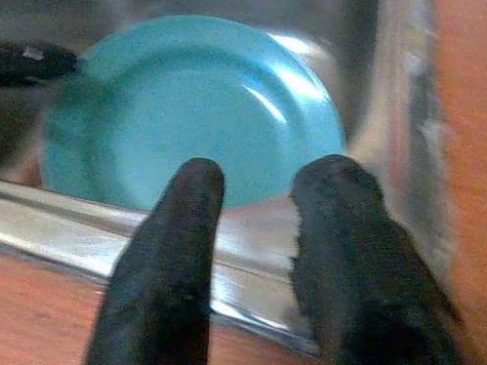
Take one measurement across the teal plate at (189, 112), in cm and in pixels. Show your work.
True span ~ 21.9 cm
Edge pixels: (47, 117), (333, 107)
Span in the image = sqrt((333 - 47)**2 + (117 - 107)**2) = 286 px
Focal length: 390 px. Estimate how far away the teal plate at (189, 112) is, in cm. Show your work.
Distance = focal length * true span / span in the image = 390 * 21.9 / 286 = 29.9 cm
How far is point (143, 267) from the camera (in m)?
0.06
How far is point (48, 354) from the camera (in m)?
0.14
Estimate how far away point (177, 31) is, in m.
0.34
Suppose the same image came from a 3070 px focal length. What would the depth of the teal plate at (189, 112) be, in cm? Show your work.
Distance = focal length * true span / span in the image = 3070 * 21.9 / 286 = 235.1 cm
